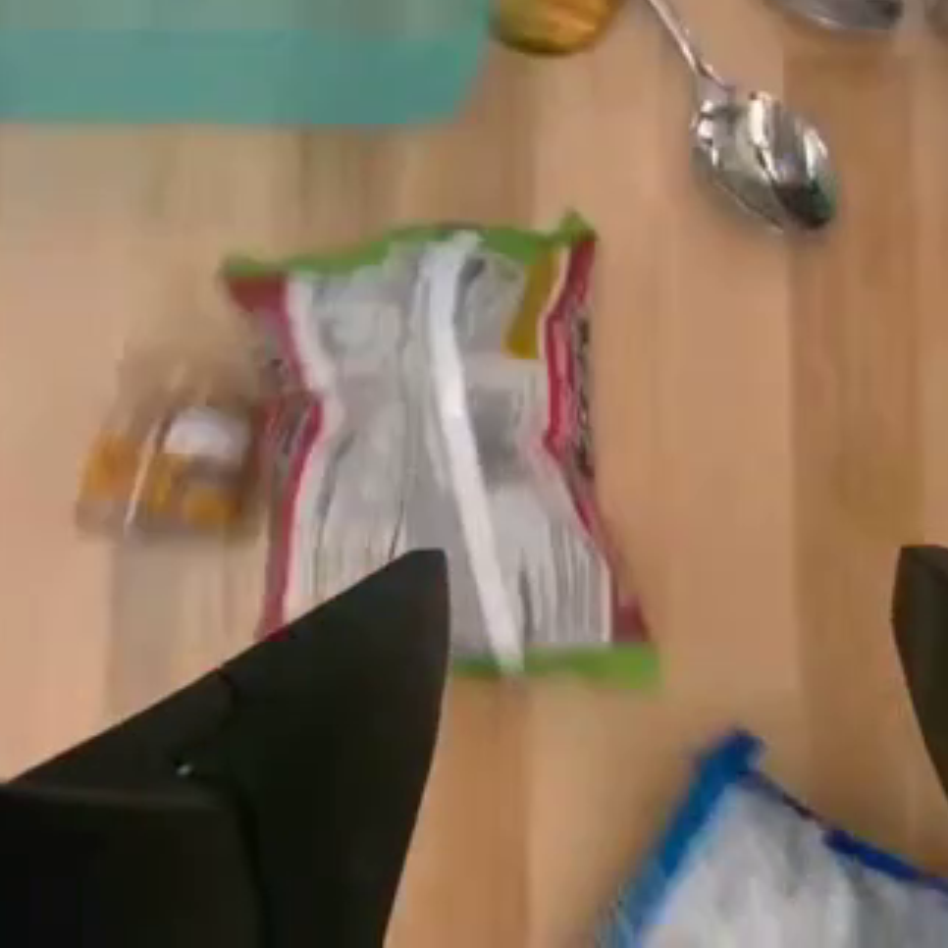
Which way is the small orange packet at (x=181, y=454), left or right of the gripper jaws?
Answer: left
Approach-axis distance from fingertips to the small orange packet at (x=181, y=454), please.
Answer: about 0.148 meters
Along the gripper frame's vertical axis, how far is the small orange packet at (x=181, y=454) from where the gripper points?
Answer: 0.042 meters down
